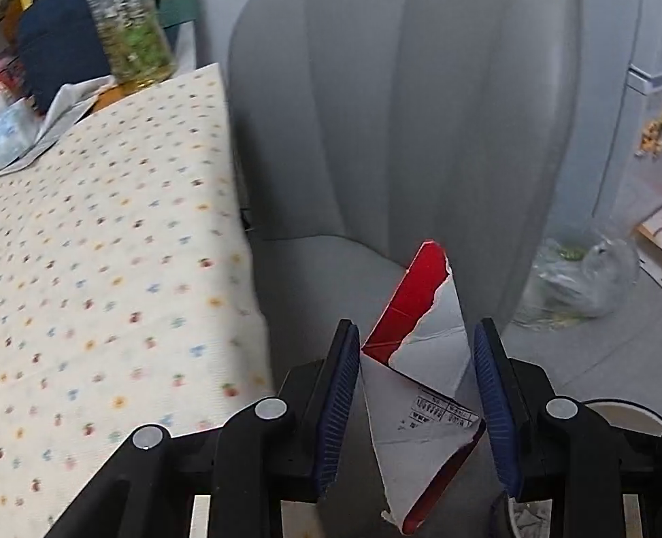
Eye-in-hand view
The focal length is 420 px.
Okay, how far behind the surface at (395, 394) does the surface at (473, 69) sit?
1: 221 millimeters
2: 156 millimeters
1
Okay, how far behind the surface at (109, 271) does the surface at (162, 192) sit?
1: 46 millimeters
2: 81 millimeters
1
Okay, how far behind the surface at (242, 351) does the surface at (297, 120) sit?
1: 461 millimeters
2: 326 millimeters
3: 926 millimeters
4: 654 millimeters
2
What is the distance between the surface at (473, 69) and the surface at (162, 192), measured point to point?
1: 199 millimeters
2: 295 millimeters
2
